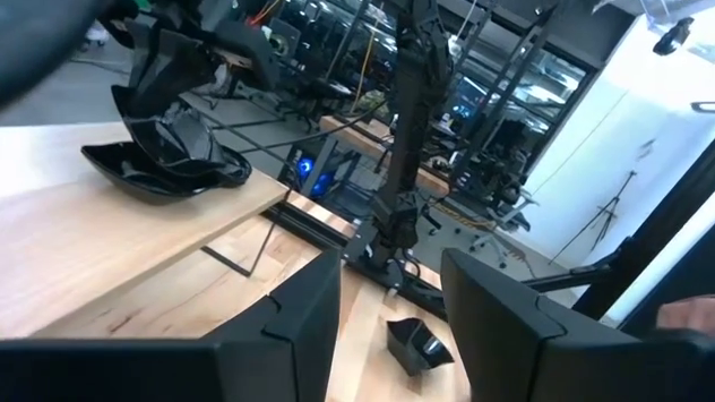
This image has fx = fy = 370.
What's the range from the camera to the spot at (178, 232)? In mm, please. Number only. 302
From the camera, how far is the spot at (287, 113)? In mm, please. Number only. 4788
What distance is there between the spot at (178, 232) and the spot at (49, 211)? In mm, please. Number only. 85
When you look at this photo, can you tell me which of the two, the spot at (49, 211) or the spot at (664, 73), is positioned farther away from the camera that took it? spot at (664, 73)
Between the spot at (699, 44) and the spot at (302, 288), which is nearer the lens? spot at (302, 288)
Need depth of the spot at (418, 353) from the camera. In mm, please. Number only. 520
